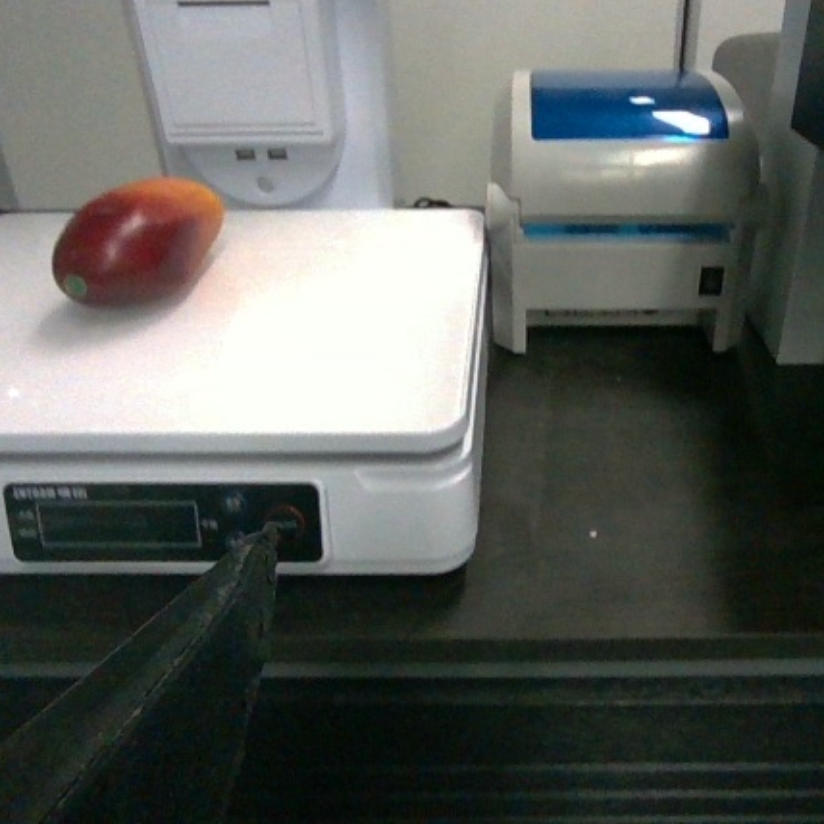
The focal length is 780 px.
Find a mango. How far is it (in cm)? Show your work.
Pixel: (139, 241)
Opposite edges: (56, 242), (214, 242)
Apparent size = 214 − 56 = 158 px
Actual size ≈ 7.8 cm
Depth = focal length × actual size ÷ apparent size = 780 × 7.8 ÷ 158 = 38.5 cm
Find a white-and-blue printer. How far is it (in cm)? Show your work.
Pixel: (624, 210)
Opposite edges: (486, 211), (765, 211)
Apparent size = 765 − 486 = 279 px
Actual size ≈ 18.1 cm
Depth = focal length × actual size ÷ apparent size = 780 × 18.1 ÷ 279 = 50.6 cm
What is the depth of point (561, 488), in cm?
42.7
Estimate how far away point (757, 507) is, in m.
0.41
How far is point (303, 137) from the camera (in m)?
0.57
